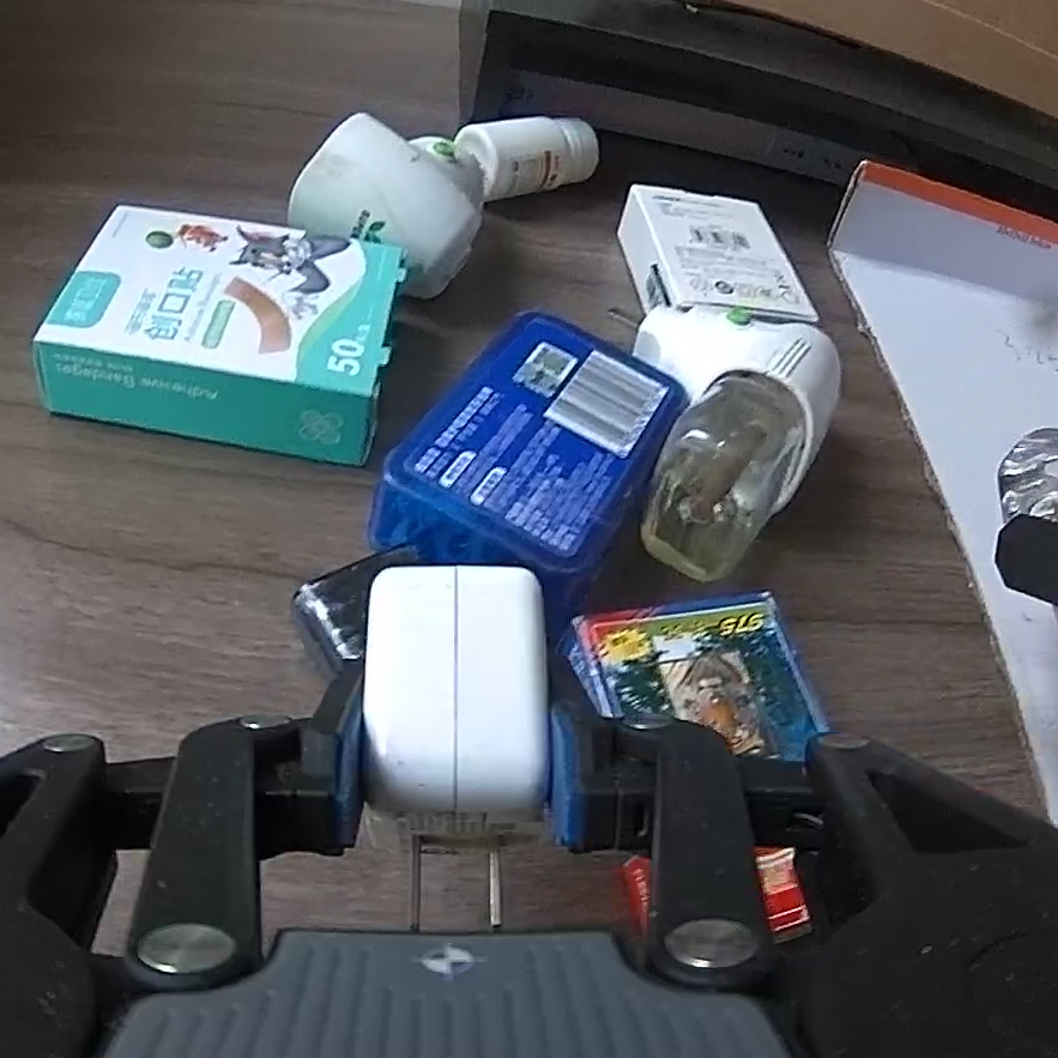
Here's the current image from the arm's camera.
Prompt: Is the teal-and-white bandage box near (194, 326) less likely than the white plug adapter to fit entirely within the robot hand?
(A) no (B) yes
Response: B

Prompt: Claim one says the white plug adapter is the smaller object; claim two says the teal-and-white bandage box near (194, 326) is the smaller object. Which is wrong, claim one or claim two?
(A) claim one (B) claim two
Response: B

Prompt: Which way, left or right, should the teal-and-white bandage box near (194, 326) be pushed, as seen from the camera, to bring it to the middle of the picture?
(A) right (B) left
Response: A

